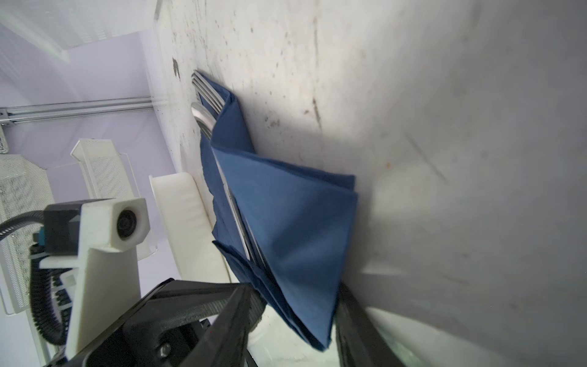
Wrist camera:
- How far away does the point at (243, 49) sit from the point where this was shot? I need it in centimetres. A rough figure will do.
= 11
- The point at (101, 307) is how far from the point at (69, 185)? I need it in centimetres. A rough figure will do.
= 70
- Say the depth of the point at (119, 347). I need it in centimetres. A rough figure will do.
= 12
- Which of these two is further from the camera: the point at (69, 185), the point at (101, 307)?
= point at (69, 185)
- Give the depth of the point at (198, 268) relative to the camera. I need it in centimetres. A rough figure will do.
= 34
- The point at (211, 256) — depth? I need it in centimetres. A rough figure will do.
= 35
